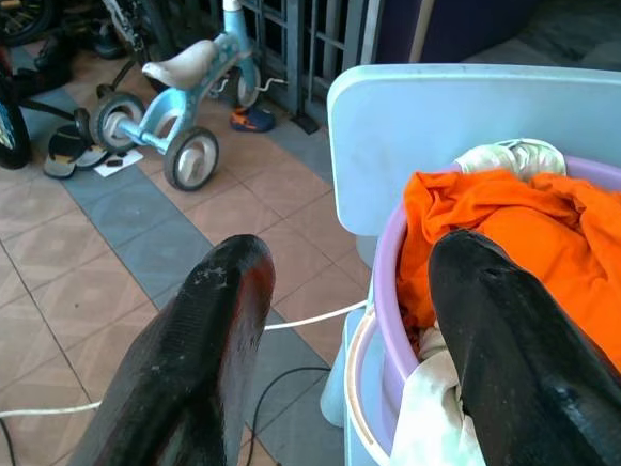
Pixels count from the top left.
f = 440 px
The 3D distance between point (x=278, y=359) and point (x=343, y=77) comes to 669 mm.
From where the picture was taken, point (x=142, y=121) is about 1229 mm away.
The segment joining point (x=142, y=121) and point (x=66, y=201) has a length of 295 mm.
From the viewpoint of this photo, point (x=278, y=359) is 919 mm away.
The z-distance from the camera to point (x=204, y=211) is 1173 mm.
